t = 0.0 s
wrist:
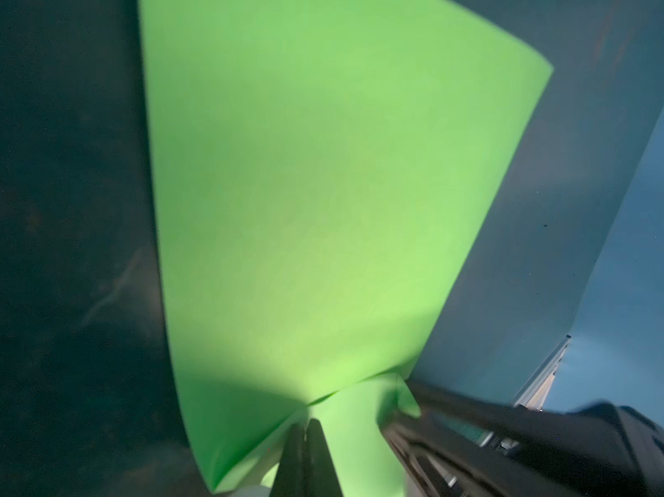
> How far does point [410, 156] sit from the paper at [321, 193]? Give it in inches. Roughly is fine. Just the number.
1
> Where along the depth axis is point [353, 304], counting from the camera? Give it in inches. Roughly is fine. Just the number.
4
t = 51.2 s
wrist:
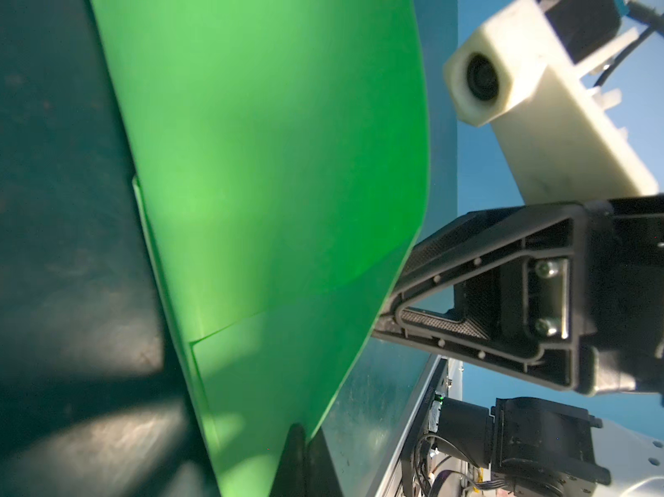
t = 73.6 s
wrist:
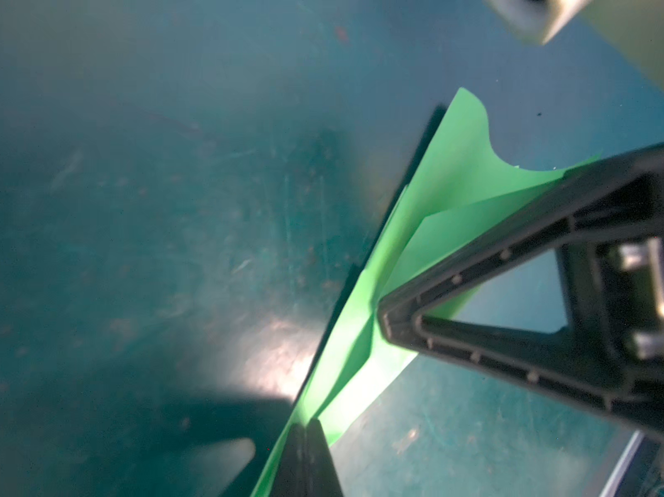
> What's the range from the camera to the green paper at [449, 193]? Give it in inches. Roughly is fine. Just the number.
6
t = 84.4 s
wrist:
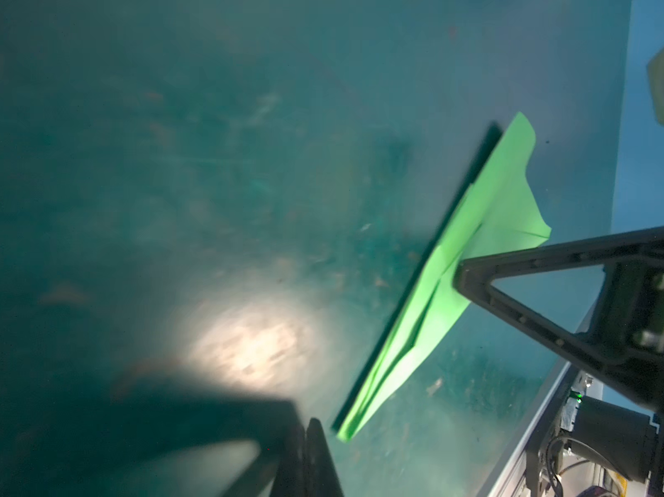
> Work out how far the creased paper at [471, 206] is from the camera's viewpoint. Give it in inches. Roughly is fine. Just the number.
6
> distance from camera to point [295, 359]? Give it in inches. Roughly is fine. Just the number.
4
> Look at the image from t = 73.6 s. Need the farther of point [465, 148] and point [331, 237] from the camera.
point [465, 148]
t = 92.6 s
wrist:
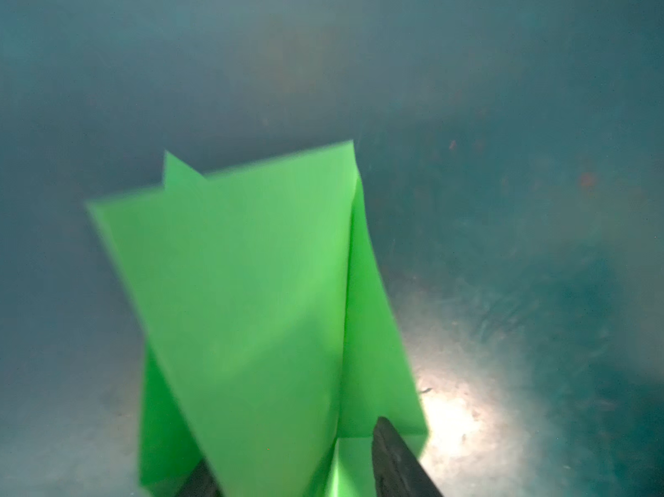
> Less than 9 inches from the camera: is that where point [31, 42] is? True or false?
True.
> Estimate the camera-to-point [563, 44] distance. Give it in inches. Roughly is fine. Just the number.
5
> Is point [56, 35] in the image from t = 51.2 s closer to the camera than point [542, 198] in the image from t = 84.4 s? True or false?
True.
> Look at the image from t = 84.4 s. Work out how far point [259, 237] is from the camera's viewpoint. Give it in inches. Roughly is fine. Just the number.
3
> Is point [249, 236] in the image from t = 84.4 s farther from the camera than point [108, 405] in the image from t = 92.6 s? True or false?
False.
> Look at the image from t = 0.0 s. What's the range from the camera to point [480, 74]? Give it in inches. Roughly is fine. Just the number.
3
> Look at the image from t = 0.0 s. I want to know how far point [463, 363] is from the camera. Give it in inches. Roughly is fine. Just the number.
7
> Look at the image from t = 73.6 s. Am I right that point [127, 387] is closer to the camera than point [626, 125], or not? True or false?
True.
